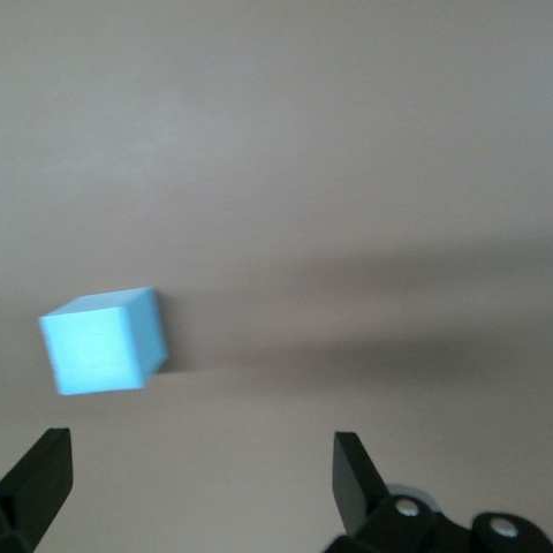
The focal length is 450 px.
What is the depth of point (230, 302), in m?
0.35
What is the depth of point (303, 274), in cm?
33.6
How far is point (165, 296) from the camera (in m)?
0.35
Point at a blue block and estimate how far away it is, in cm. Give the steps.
Pixel: (104, 341)
Edges: (49, 354), (164, 332)
Span in pixels = sqrt((164 - 49)^2 + (354 - 332)^2) = 117 px
Physical span: about 8.7 cm
Depth = focal length * physical span / span in pixels = 450 * 8.7 / 117 = 33.5 cm
